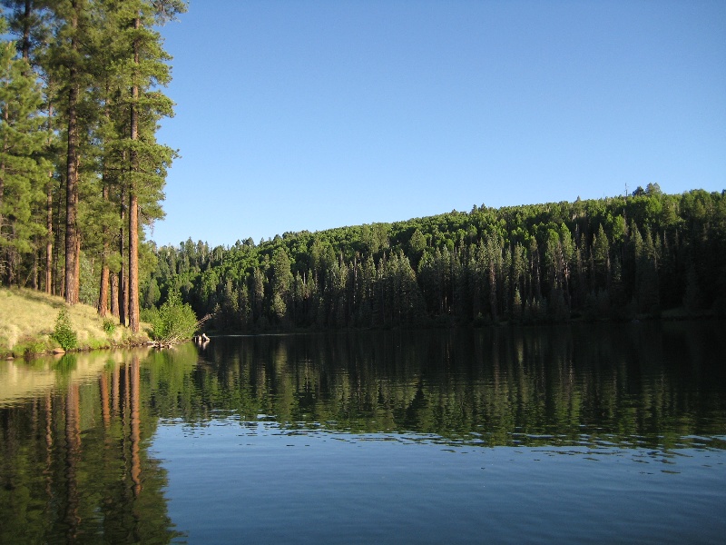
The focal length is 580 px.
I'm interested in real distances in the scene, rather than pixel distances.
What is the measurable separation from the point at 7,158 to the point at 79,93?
707 centimetres

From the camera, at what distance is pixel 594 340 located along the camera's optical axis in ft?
179

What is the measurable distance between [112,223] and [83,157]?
20.1 feet

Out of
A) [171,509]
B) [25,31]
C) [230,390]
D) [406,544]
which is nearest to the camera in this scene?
[406,544]

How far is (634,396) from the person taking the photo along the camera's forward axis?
19281 mm

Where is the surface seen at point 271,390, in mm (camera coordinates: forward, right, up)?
(23312, -3655, -4710)

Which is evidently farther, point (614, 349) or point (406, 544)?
point (614, 349)

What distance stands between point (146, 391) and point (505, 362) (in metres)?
20.2

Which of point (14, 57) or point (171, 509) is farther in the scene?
point (14, 57)

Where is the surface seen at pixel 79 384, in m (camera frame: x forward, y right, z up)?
(22.00, -10.73, -4.24)

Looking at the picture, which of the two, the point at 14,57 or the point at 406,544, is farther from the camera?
the point at 14,57

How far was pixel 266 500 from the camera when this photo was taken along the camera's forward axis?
9.30 metres

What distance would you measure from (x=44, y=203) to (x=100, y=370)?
92.8 feet

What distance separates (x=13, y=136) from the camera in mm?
37281

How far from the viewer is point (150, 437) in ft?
45.0

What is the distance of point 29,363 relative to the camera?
102 ft

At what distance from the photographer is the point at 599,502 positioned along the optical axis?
9023 millimetres

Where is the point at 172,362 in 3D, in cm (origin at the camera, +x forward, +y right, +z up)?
(3409, -1114, -529)

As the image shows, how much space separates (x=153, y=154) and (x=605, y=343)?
38.0m

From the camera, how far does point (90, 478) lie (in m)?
10.1

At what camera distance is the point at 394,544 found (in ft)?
24.5

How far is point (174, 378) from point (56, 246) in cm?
3401

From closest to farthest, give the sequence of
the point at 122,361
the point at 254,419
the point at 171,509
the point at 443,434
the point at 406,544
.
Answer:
the point at 406,544 → the point at 171,509 → the point at 443,434 → the point at 254,419 → the point at 122,361
